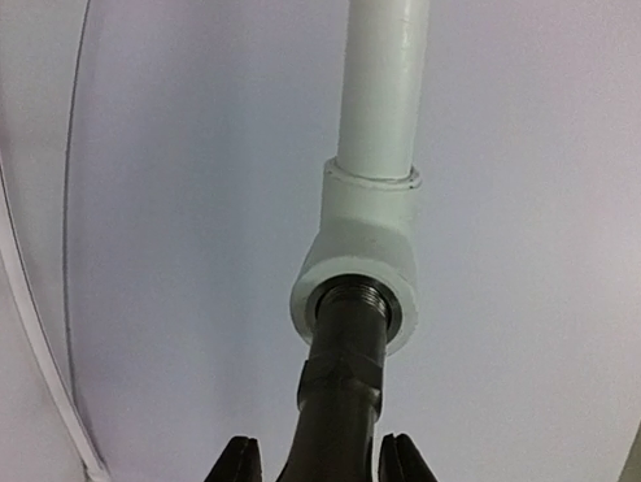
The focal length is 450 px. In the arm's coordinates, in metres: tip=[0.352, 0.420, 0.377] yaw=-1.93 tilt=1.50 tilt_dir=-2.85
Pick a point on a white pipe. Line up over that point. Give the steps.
White pipe: at (389, 47)
Where the gripper would land: left of the image
Error right in the image: about 0.110 m
Error up in the image: about -0.008 m
Image right, in the arm's axes = (cos(yaw), sin(yaw)) = (cos(-1.93), sin(-1.93)) = (-0.352, -0.936)
Image up, in the arm's axes = (-sin(yaw), cos(yaw)) = (0.936, -0.352)
Move = error right * image right + error up * image up = 0.110 * (-0.352, -0.936) + (-0.008) * (0.936, -0.352) = (-0.046, -0.100) m
New position = tip + move = (0.352, 0.420) + (-0.046, -0.100) = (0.306, 0.320) m
Distance to move = sqrt((-0.046)^2 + (-0.100)^2) = 0.110 m
Lined up already (within 0.02 m)? 0.110 >= 0.02, so no
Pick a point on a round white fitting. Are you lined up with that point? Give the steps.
Round white fitting: at (360, 268)
Where the gripper would land: left of the image
Error right in the image: about 0.046 m
Error up in the image: about -0.018 m
Image right, in the arm's axes = (cos(yaw), sin(yaw)) = (cos(-1.93), sin(-1.93)) = (-0.352, -0.936)
Image up, in the arm's axes = (-sin(yaw), cos(yaw)) = (0.936, -0.352)
Move = error right * image right + error up * image up = 0.046 * (-0.352, -0.936) + (-0.018) * (0.936, -0.352) = (-0.033, -0.037) m
New position = tip + move = (0.352, 0.420) + (-0.033, -0.037) = (0.319, 0.383) m
Distance to move = sqrt((-0.033)^2 + (-0.037)^2) = 0.050 m
Lined up (within 0.02 m)? 0.050 >= 0.02, so no
